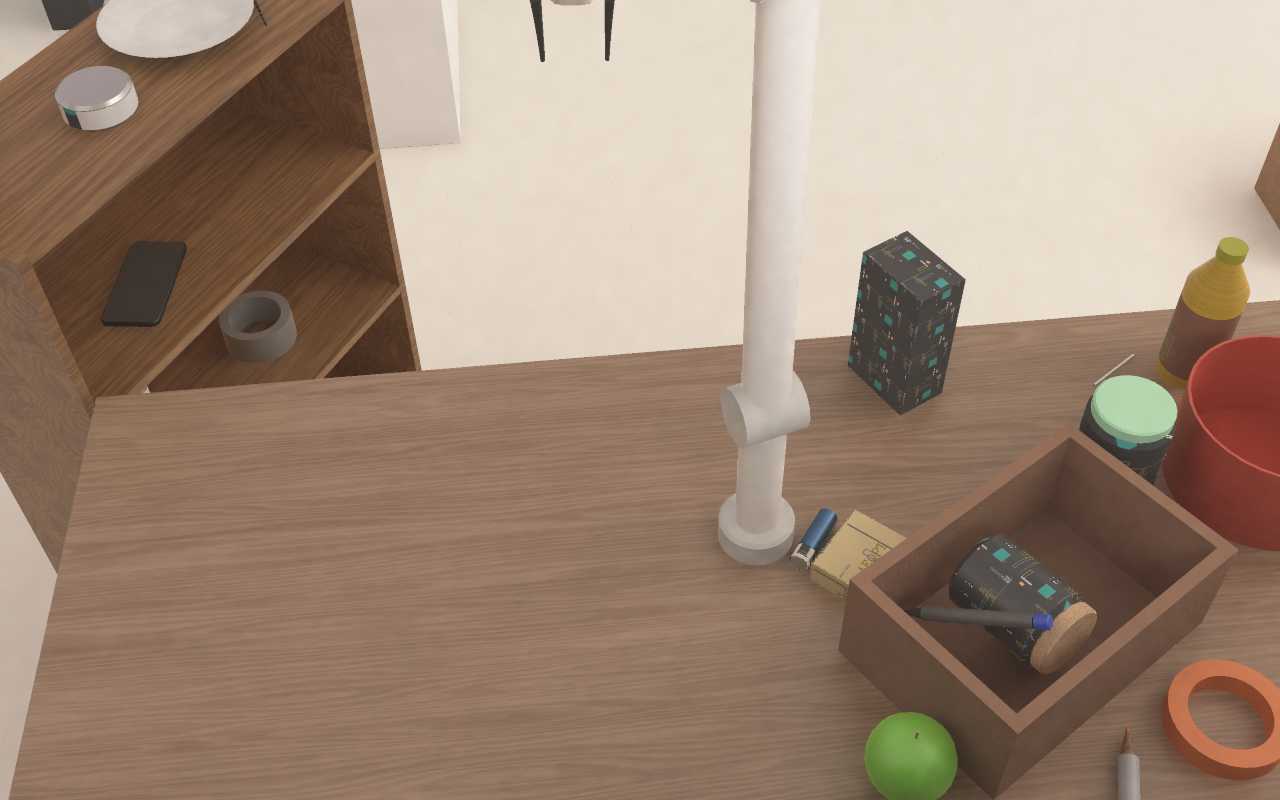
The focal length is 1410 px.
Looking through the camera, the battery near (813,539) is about 1.43 meters away.
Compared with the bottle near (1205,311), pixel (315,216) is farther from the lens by 0.39 meters.
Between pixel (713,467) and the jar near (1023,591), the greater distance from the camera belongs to pixel (713,467).
